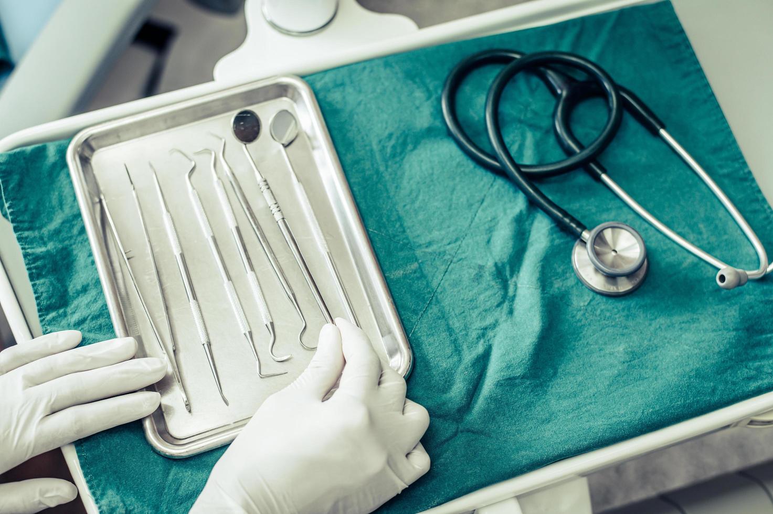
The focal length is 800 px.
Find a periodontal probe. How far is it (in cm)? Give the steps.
Location: (187, 283)
Endpoints: (150, 164), (226, 404)
Size in pixels = sqrt((226 - 150)**2 + (404 - 164)**2) = 252 px
Real size ~ 16.4 cm
Distance = focal length * real size / size in pixels = 800 * 16.4 / 252 = 52.1 cm
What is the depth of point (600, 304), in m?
0.539
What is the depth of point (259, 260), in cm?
53.6
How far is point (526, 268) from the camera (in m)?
0.546
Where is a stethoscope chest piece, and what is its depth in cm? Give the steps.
Location: (611, 259)
Endpoints: (572, 259), (646, 259)
Size in pixels = 646 - 572 = 74 px
Real size ~ 4.9 cm
Distance = focal length * real size / size in pixels = 800 * 4.9 / 74 = 53.0 cm
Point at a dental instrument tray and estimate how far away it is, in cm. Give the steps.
Location: (228, 249)
Endpoints: (197, 98), (256, 407)
Size in pixels = sqrt((256 - 197)**2 + (407 - 98)**2) = 315 px
Real size ~ 21.1 cm
Distance = focal length * real size / size in pixels = 800 * 21.1 / 315 = 53.6 cm
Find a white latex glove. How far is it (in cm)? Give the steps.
Location: (325, 439)
Endpoints: (191, 511), (404, 388)
Size in pixels = sqrt((404 - 191)**2 + (511 - 388)**2) = 246 px
Real size ~ 14.9 cm
Distance = focal length * real size / size in pixels = 800 * 14.9 / 246 = 48.5 cm
